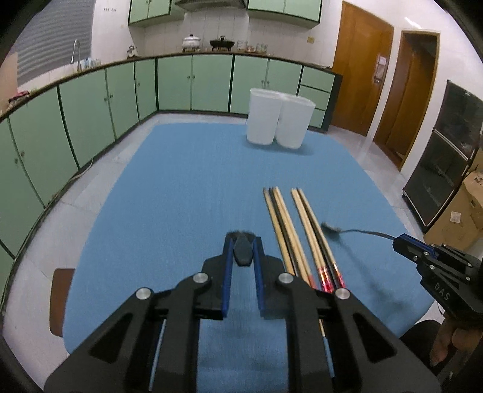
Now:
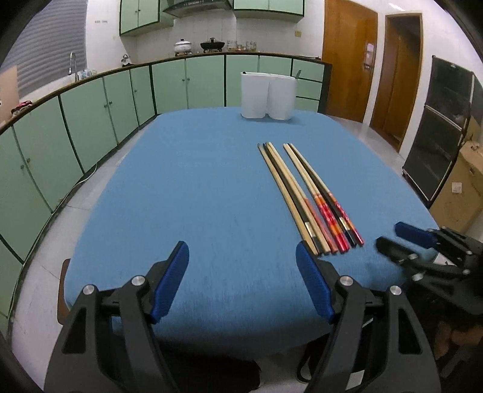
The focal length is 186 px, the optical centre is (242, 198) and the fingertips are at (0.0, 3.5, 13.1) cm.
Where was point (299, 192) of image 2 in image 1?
[304, 264]
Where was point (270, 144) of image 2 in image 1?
[277, 191]
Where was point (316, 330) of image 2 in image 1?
out of view
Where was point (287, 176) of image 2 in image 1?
[293, 240]
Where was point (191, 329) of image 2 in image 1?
out of view
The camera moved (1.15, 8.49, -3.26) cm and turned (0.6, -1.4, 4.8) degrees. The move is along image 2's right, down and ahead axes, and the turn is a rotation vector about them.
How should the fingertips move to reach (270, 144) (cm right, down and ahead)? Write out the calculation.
Same point in image 1: (277, 191)
Lens distortion: small
With the camera's turn undone = (277, 191) rotated by (-0.6, 1.4, -4.8) degrees = (281, 190)
Disparity in y = 190 - 144 = 46 px
Pixels from centre = 190 - 198 = -8 px
Depth = (focal length * move down - pixels from centre * move ahead) / disparity = (186 * 8.49 - (-8) * (-3.26)) / 46 = (1579.14 - 26.08) / 46 = 1553.06 / 46 = 33.8 cm
Right of the camera: about 5.3 cm
Down from the camera: about -10.1 cm
From the fingertips = (right, down, depth) - fingertips = (5.3, -10.1, 33.8) - (0.0, 3.5, 13.1) = (5.3, -13.6, 20.7) cm
Between the fingers? no
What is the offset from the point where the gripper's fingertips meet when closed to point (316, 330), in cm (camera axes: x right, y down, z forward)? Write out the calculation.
Same point in image 1: out of view, so can't triangulate
Depth: about 11.8 cm
Right of the camera: about 6.2 cm
Down from the camera: about 11.2 cm
From the fingertips = (right, down, depth) - fingertips = (6.2, 11.2, 11.8) - (0.0, 3.5, 13.1) = (6.2, 7.7, -1.3) cm
Between the fingers? no
